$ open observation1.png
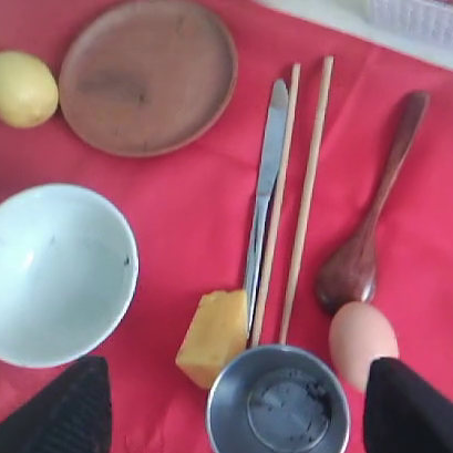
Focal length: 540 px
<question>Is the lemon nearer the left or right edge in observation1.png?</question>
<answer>left</answer>
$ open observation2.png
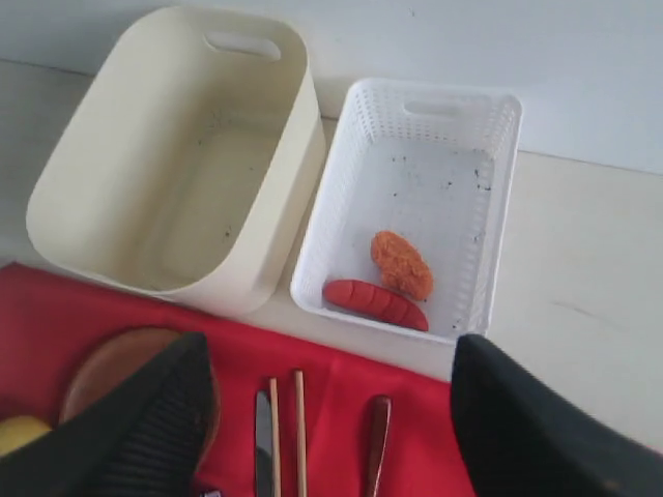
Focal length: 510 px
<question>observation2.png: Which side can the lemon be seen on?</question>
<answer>left</answer>
